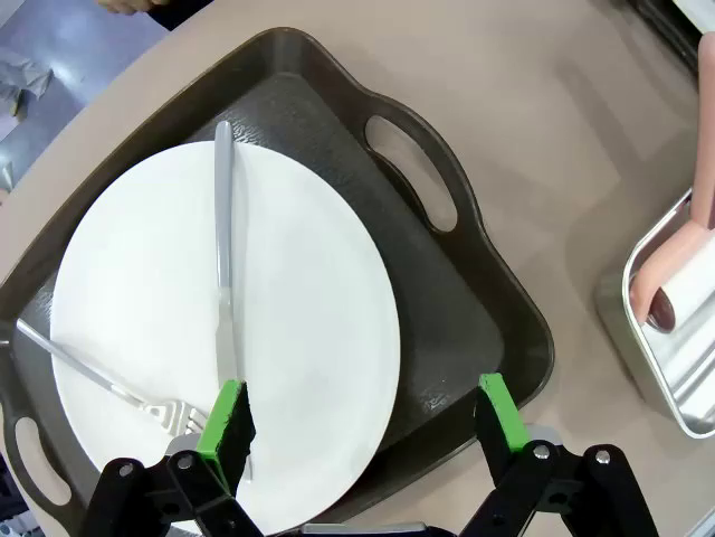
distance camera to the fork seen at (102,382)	237 mm
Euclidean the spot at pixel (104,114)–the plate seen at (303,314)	248 mm
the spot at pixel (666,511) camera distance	198 mm
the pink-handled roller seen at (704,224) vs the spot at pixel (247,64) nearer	the pink-handled roller seen at (704,224)
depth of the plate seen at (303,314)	235 mm
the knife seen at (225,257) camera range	239 mm
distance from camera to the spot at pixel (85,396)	239 mm
